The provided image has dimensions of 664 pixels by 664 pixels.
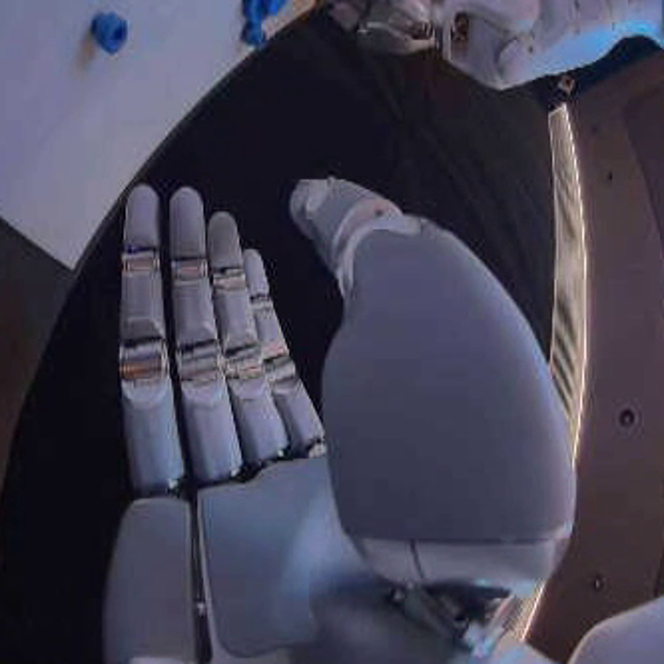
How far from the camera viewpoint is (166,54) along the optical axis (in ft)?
0.39

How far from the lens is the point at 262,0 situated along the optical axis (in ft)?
0.50

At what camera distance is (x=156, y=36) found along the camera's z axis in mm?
99

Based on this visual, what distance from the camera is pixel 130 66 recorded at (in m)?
0.10

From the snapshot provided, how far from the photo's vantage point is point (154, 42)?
3.99 inches

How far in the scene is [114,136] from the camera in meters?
0.12
